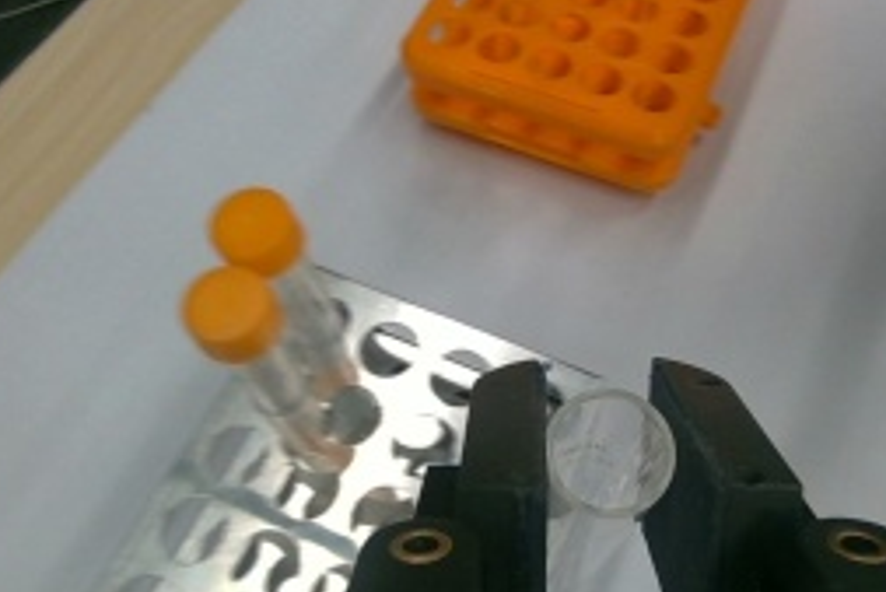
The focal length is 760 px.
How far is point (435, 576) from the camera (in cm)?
6.8
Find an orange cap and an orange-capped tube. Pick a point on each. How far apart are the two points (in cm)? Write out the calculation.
Orange cap: pixel (253, 222), depth ~ 18.2 cm
Orange-capped tube: pixel (232, 313), depth ~ 17.3 cm
Difference across the image ~ 2.3 cm
Depth difference = 18.2 - 17.3 = 0.9 cm
Total distance = sqrt(difference across the image**2 + depth difference**2) = sqrt(2.3**2 + 0.9**2) = 2.5 cm
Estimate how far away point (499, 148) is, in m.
0.351
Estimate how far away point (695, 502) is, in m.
0.084
